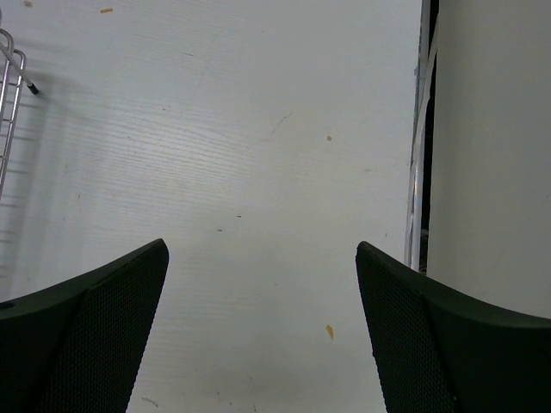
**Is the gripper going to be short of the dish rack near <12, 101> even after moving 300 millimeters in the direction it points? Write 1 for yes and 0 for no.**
0

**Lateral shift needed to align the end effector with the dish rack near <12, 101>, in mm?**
Left: 227 millimeters.

